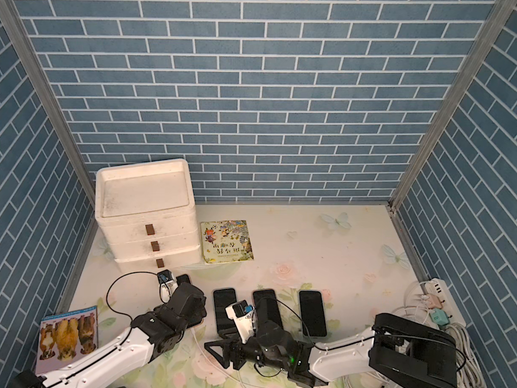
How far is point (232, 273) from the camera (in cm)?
102.9
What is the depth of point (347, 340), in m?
0.57
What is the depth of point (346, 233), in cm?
115.7
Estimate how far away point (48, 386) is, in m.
0.43
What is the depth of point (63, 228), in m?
1.03
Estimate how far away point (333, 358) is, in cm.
57.9
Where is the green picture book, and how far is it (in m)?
(226, 241), 1.114 m
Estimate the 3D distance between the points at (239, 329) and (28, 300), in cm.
58.8
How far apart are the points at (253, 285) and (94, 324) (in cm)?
48.8
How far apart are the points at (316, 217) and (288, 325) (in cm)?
45.7
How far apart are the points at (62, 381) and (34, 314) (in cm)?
54.6
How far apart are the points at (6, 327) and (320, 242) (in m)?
0.96
